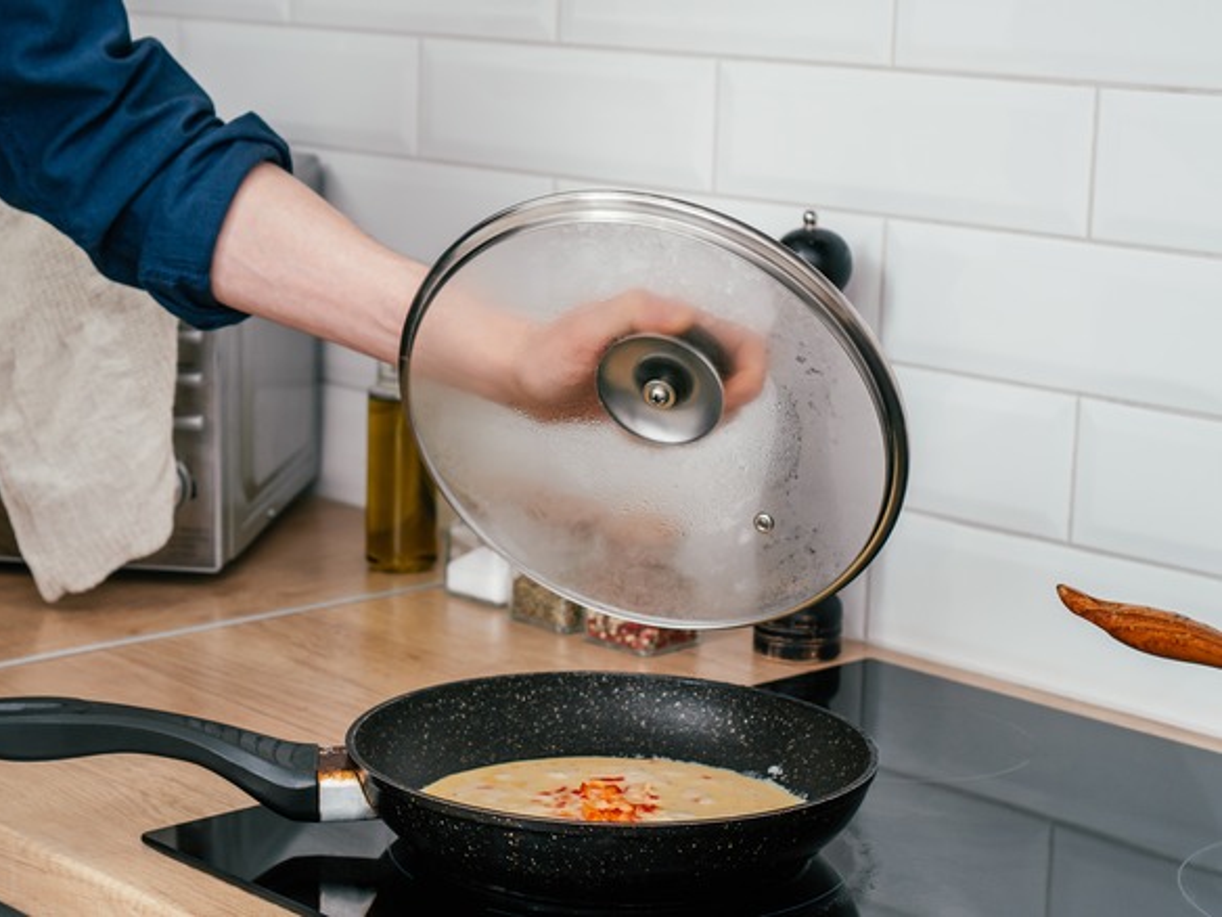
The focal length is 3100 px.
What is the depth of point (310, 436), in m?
2.275
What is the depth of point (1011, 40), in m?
1.775
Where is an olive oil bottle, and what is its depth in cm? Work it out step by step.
Position in the image: (396, 484)
Edges: (381, 363), (406, 572)
Span in pixels = √((406 - 381)² + (572 - 363)²) = 210 px
Actual span ≈ 14.0 cm
Distance = focal length × actual span / span in pixels = 3100 × 14.0 / 210 = 206.7 cm
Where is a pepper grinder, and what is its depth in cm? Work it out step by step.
Position in the image: (827, 612)
Edges: (802, 658), (819, 218)
Span in pixels = √((819 - 802)² + (658 - 218)²) = 440 px
Actual span ≈ 26.3 cm
Distance = focal length × actual span / span in pixels = 3100 × 26.3 / 440 = 185.3 cm
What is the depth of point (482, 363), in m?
1.501
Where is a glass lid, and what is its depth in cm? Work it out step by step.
Position in the image: (655, 409)
Edges: (421, 292), (890, 526)
Span in pixels = √((890 - 421)² + (526 - 292)²) = 524 px
Actual span ≈ 24.8 cm
Distance = focal length × actual span / span in pixels = 3100 × 24.8 / 524 = 146.7 cm
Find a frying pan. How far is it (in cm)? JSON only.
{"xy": [505, 735], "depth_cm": 166.9}
